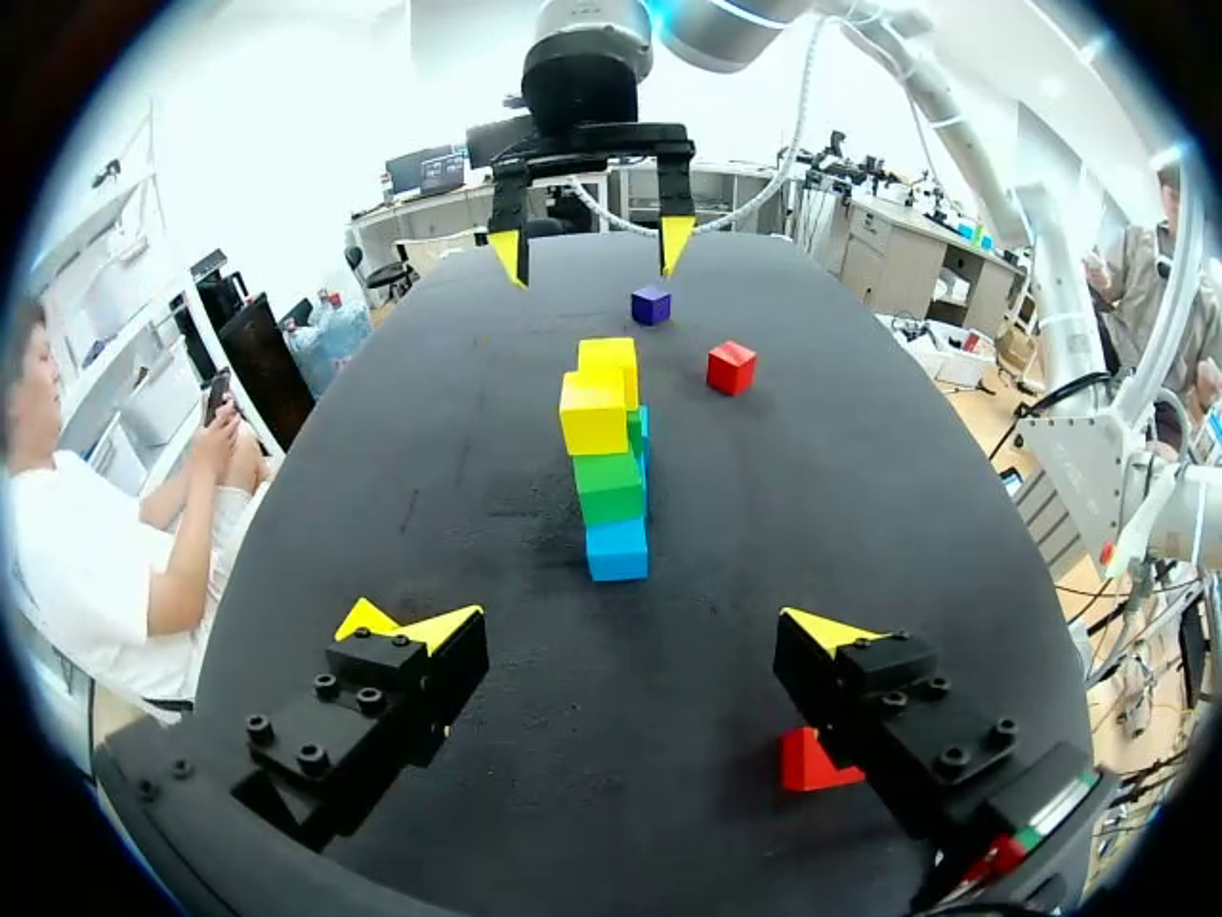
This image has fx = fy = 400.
- Assuming the red cube at (x=732, y=363) and the end blue cube at (x=617, y=545) were identical in real size, which would cover fewer pixels, the red cube at (x=732, y=363) or the end blue cube at (x=617, y=545)?
- the red cube
- Would the red cube at (x=732, y=363) need a longer hook than the green cube at (x=608, y=478) to pull it in to the camera?
- yes
